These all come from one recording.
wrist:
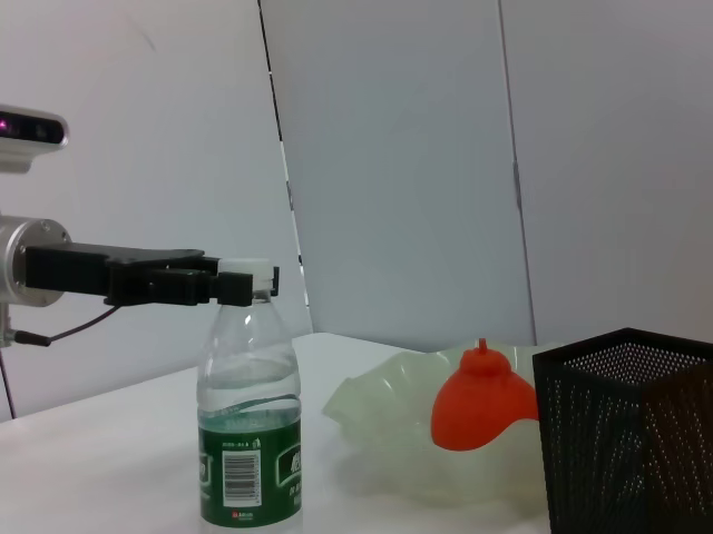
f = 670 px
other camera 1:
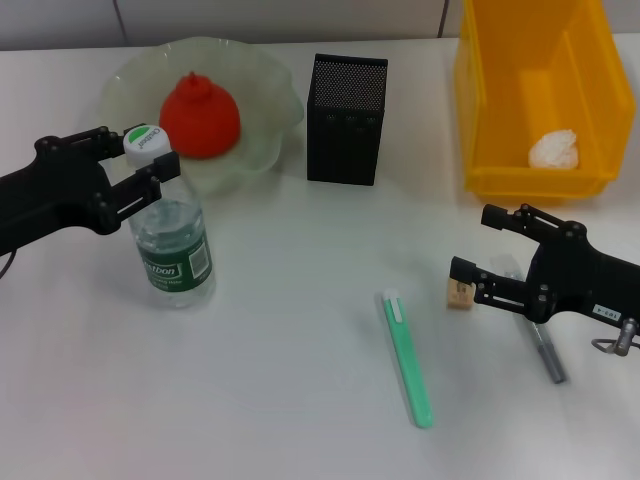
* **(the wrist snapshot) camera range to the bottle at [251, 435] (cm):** 36.6
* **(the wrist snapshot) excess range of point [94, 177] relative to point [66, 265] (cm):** 43.8
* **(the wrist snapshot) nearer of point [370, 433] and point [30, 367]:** point [370, 433]
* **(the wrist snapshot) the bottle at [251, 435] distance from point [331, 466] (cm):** 17.7
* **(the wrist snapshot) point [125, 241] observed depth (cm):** 85.1
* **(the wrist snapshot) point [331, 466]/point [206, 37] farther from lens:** point [206, 37]
